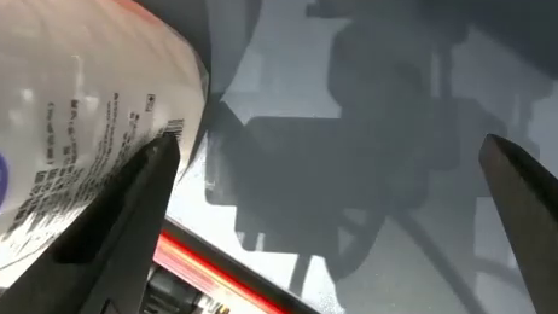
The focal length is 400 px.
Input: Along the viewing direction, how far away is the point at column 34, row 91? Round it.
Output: 0.08 m
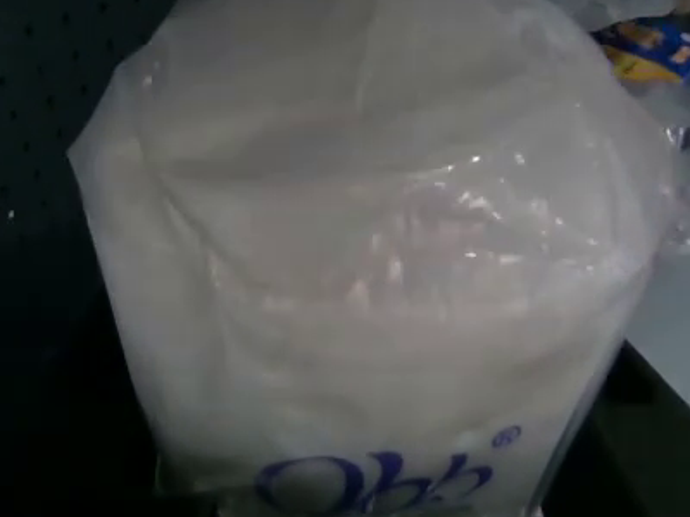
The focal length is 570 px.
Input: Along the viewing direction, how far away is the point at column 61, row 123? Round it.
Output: 0.38 m
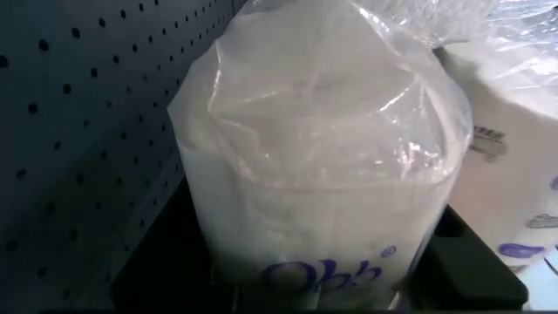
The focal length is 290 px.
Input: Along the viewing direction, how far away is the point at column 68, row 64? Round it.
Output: 0.18 m
